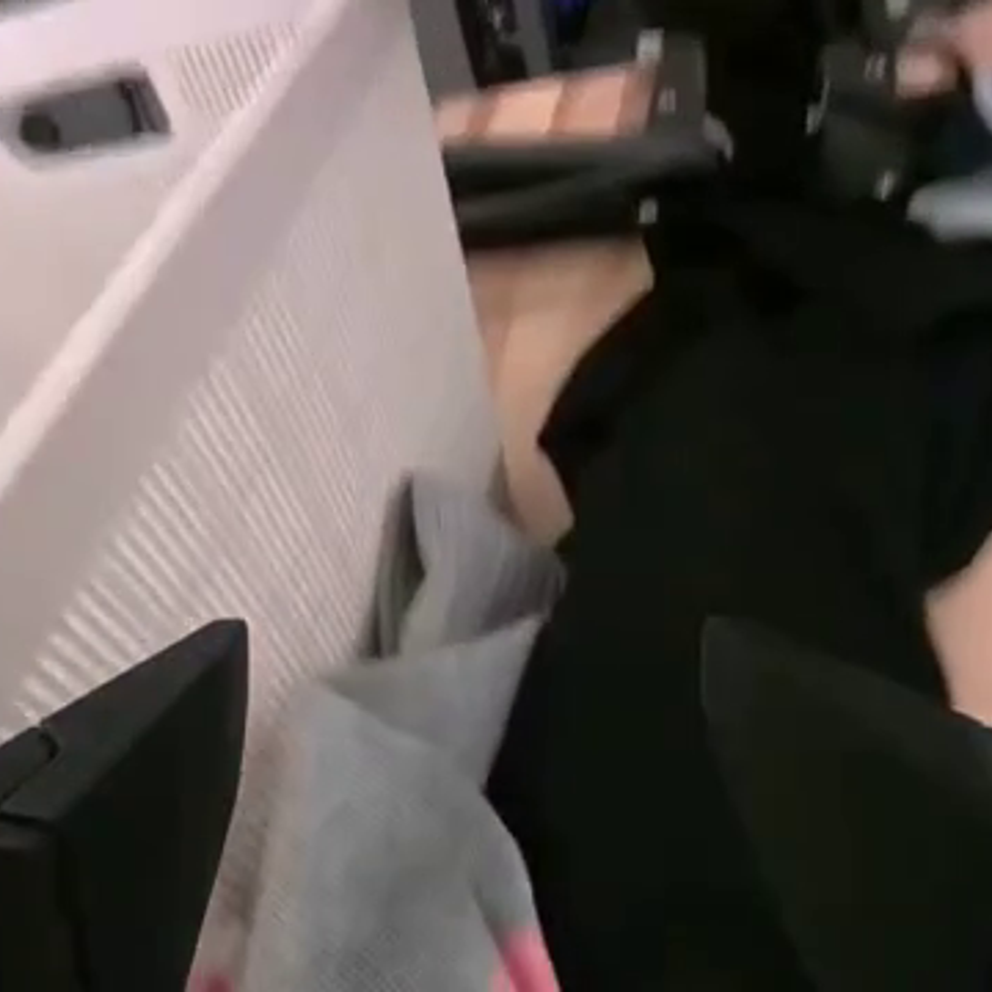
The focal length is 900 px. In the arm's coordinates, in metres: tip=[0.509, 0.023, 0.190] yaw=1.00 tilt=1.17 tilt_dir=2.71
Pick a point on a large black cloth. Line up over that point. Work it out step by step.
Large black cloth: at (786, 472)
Going straight down, the gripper lands: below the image
Gap right in the image ≈ 0.075 m
Gap up in the image ≈ 0.150 m
Image right, in the arm's axes = (cos(yaw), sin(yaw)) = (cos(1.00), sin(1.00)) = (0.540, 0.841)
Image up, in the arm's axes = (-sin(yaw), cos(yaw)) = (-0.841, 0.540)
Move = gap right × image right + gap up × image up = 0.075 × (0.540, 0.841) + 0.150 × (-0.841, 0.540) = (-0.086, 0.144) m
Target = tip + move = (0.509, 0.023) + (-0.086, 0.144) = (0.423, 0.167) m
Length of the move = √((-0.086)² + 0.144²) = 0.168 m
Already lined up (within 0.02 m)? 0.168 ≥ 0.02, so no
